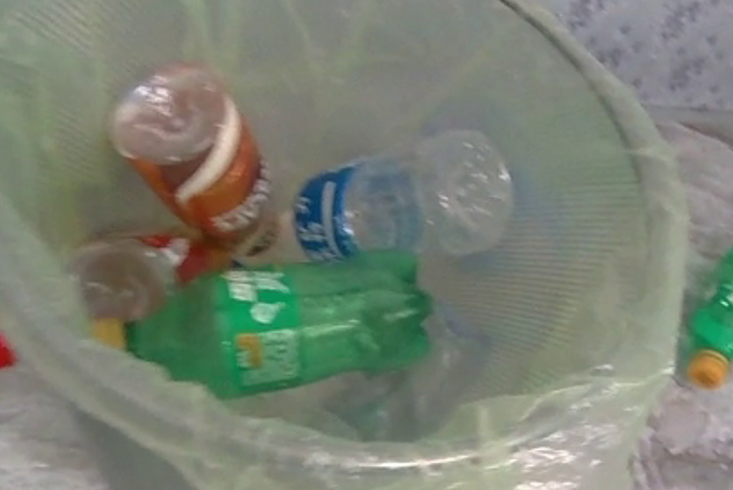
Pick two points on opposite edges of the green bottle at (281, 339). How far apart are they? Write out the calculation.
Physical size ≈ 5.7 cm
Edge pixels: (271, 267), (288, 389)
Apparent size = √((288 - 271)² + (389 - 267)²) = 123 px
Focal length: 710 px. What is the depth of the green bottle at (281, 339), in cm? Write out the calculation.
Distance = focal length × physical size / apparent size = 710 × 5.7 / 123 = 32.9 cm
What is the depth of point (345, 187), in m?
0.385
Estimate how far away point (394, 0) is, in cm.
34.6
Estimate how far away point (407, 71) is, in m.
0.374
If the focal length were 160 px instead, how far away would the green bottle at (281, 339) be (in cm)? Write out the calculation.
Distance = focal length × physical size / apparent size = 160 × 5.7 / 123 = 7.4 cm
